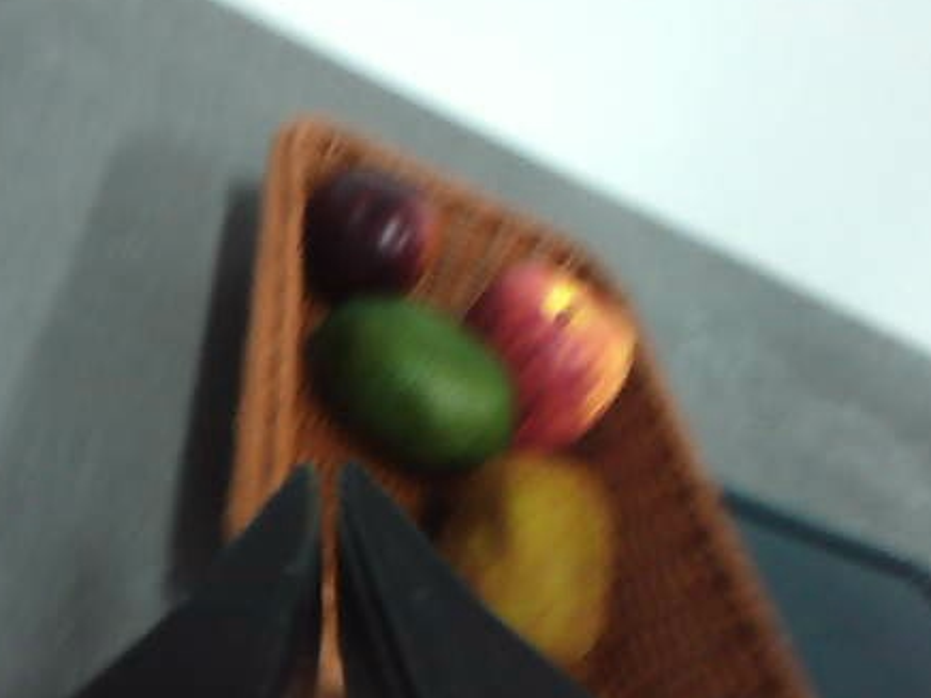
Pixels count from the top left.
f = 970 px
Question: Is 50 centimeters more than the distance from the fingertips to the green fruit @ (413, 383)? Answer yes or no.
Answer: Yes.

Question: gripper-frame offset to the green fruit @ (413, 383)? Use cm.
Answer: 2.9 centimeters right, then 9.2 centimeters down, then 20.4 centimeters forward.

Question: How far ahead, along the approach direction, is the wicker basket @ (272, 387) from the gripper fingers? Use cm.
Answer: 15.3 centimeters.

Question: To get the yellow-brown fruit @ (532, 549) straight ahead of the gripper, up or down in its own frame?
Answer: Down.

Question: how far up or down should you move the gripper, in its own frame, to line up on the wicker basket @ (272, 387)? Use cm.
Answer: 6.6 centimeters down.

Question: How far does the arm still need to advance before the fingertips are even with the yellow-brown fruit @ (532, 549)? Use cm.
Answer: 14.3 centimeters.

